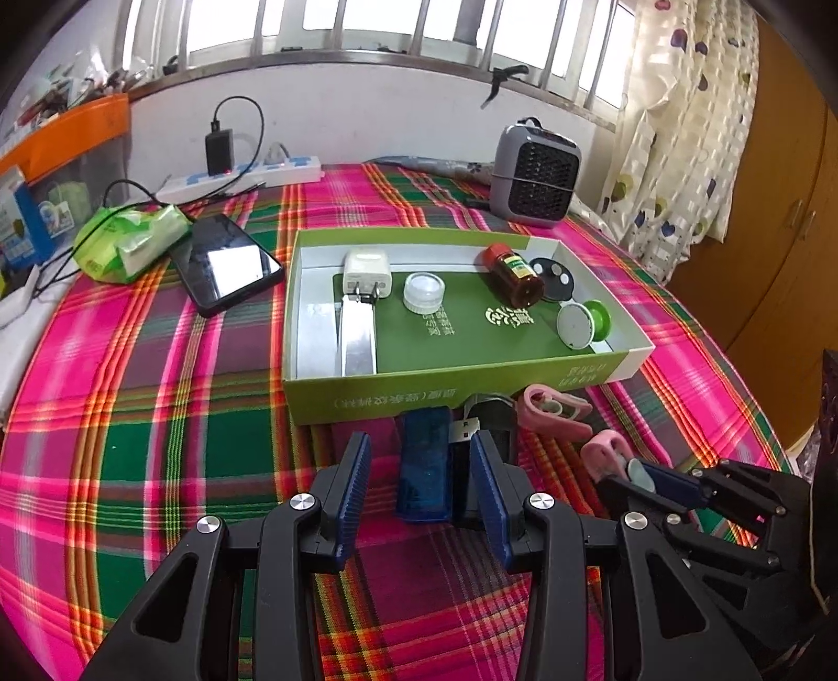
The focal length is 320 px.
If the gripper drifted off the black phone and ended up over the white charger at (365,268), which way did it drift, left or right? right
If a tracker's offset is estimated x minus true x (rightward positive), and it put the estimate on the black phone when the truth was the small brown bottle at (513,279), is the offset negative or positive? negative
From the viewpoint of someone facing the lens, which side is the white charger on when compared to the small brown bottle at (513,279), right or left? right
